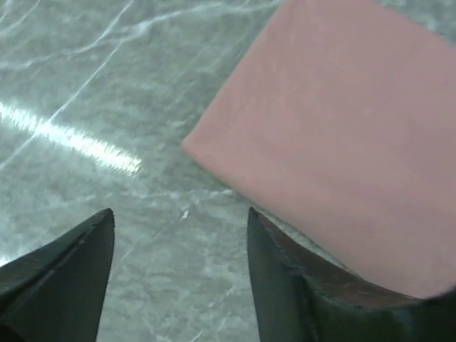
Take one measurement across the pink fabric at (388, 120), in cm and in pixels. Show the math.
Actual span ≈ 20.6 cm
Edges: (309, 236), (443, 41)
Span in pixels = √((443 - 309)² + (236 - 41)²) = 237 px
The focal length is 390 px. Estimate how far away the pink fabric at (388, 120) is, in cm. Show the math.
Distance = focal length · actual span / span in pixels = 390 · 20.6 / 237 = 33.9 cm
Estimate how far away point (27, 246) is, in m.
0.35
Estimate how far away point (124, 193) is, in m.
0.35
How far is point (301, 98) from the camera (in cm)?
32.8
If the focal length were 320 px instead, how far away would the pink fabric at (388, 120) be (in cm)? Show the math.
Distance = focal length · actual span / span in pixels = 320 · 20.6 / 237 = 27.8 cm
